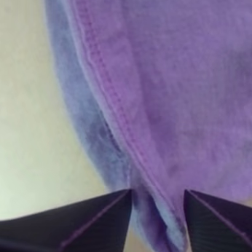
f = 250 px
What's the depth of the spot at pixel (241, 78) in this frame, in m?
Approximately 0.111 m.
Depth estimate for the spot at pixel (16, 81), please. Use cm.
Looks like 10.6 cm.
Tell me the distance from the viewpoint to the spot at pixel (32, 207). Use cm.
That's 13.1 cm.
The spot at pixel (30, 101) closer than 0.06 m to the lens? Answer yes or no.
no
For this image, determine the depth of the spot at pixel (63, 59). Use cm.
10.3 cm from the camera.
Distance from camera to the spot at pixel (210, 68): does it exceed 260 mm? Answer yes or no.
no
